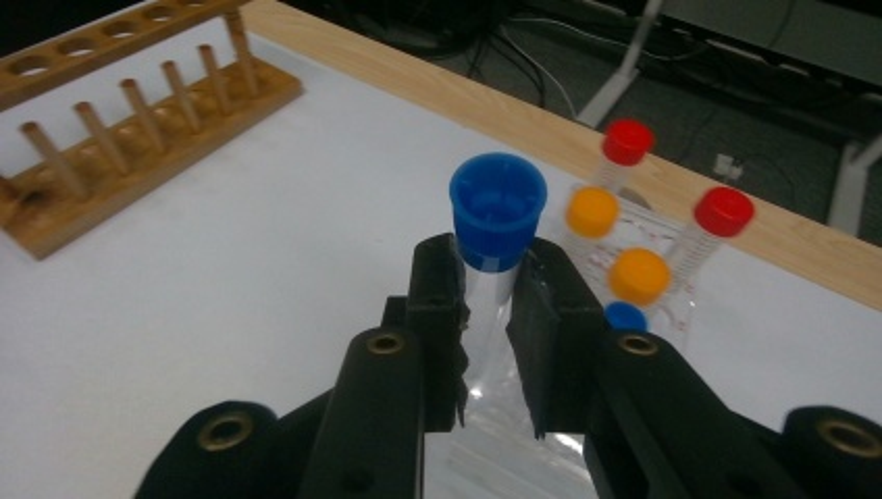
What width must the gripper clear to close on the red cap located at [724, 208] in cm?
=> around 1.9 centimeters
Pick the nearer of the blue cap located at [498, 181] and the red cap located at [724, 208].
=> the blue cap
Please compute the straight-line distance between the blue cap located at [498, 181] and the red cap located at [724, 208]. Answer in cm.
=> around 15.4 centimeters
